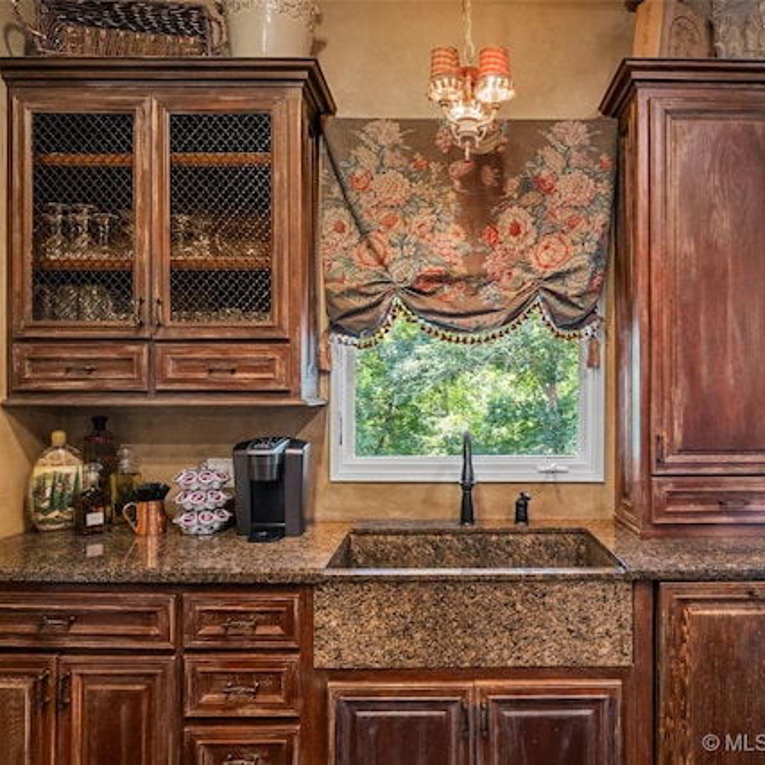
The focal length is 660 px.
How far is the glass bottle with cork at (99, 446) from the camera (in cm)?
230.9
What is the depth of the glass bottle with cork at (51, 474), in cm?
216.0
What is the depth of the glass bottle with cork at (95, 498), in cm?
214.6
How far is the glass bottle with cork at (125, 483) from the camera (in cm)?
230.9
